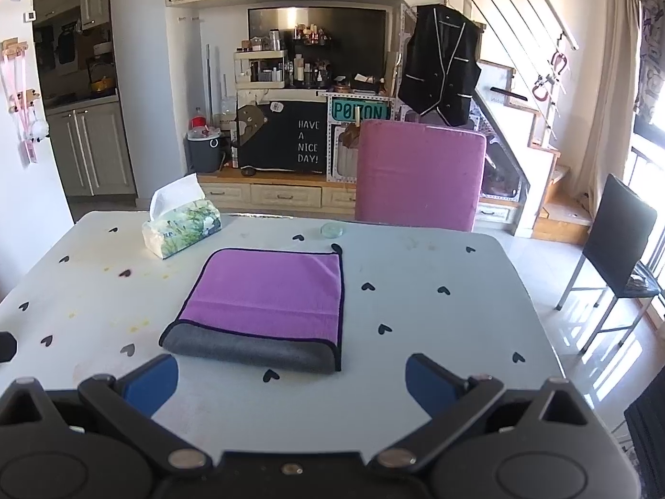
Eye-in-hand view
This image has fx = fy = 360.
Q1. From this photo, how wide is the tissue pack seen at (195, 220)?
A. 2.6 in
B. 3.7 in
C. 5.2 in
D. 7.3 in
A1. B

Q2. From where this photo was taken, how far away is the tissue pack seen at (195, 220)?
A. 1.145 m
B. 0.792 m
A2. B

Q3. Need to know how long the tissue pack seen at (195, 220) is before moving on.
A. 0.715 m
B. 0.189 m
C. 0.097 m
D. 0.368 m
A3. B

